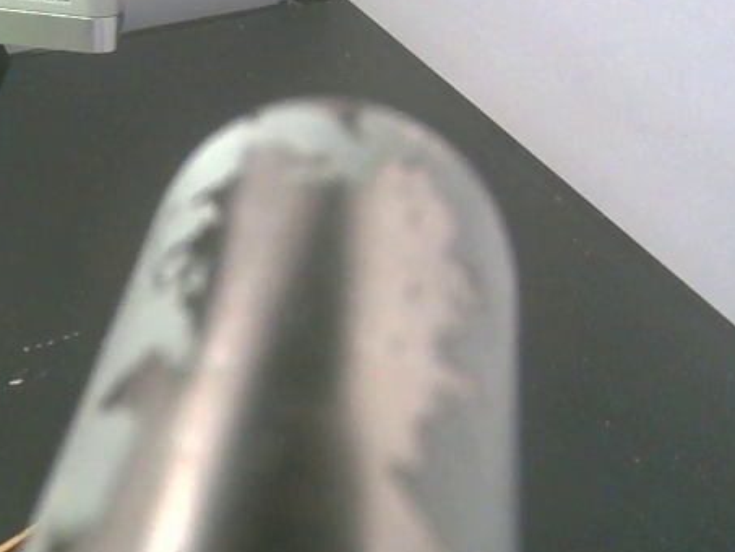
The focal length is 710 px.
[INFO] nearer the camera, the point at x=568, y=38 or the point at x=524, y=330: the point at x=524, y=330
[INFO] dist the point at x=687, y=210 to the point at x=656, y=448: 18.0 cm
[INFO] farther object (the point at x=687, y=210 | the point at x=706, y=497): the point at x=687, y=210
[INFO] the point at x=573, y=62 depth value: 53.6 cm
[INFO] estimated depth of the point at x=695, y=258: 51.2 cm
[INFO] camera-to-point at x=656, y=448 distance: 39.8 cm
